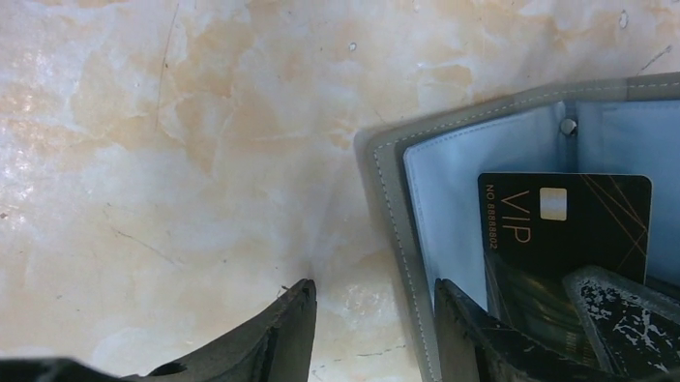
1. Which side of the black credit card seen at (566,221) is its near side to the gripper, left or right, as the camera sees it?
Left.
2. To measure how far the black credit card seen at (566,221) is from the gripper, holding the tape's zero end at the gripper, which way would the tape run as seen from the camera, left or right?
Right.
